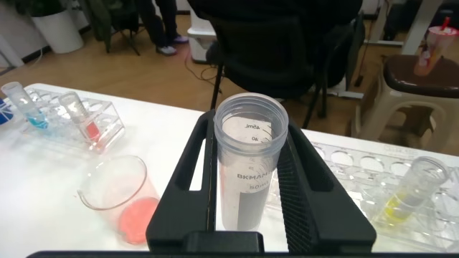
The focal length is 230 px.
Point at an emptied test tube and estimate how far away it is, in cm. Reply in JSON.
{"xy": [69, 99], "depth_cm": 40.0}
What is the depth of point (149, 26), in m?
2.17
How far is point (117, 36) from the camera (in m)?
2.89
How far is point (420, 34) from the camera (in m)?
1.22
